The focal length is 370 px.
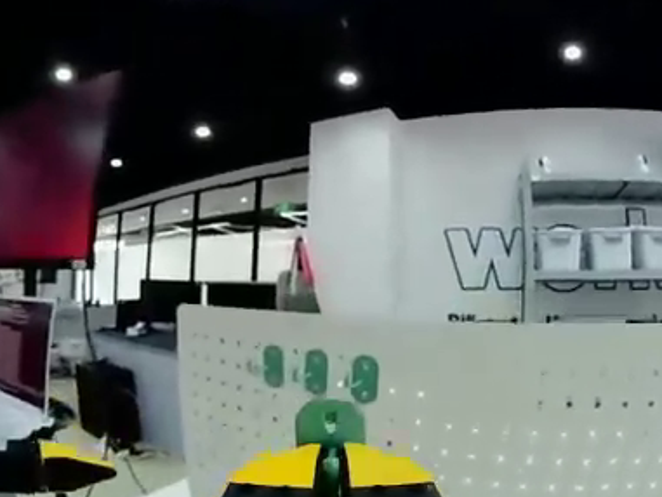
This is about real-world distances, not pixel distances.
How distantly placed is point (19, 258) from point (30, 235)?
5.1 cm

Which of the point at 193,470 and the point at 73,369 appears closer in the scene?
the point at 193,470

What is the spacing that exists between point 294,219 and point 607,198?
297.5 cm

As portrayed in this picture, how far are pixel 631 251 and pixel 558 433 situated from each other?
2.047 m

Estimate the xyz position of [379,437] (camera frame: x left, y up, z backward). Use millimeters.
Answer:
(-44, -170, -299)

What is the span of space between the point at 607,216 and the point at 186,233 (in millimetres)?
4711

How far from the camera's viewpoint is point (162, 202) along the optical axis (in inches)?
194.43

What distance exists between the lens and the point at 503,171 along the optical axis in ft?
8.300

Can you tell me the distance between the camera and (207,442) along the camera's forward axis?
1.329 feet

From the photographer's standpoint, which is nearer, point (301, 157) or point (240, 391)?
point (240, 391)

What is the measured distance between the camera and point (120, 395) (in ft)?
6.667

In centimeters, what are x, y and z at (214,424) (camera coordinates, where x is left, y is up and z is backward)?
(14.5, -21.6, -40.0)

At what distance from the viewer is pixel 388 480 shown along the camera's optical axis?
0.078 metres

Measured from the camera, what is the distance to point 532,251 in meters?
1.789

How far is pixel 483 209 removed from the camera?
257.4 centimetres

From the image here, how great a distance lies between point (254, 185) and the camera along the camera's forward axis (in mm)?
4285

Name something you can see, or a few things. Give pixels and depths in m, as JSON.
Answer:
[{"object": "small green hook assembly", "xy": [331, 426], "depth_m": 0.117}]

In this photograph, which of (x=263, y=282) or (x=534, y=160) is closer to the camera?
(x=534, y=160)
